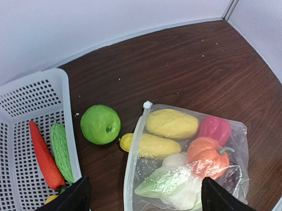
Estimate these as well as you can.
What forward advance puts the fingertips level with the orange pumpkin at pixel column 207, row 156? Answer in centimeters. 9.8
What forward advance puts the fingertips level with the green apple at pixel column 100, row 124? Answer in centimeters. 15.9
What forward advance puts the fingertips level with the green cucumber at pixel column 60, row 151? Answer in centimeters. 12.7
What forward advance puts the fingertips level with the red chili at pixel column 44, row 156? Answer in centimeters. 12.0
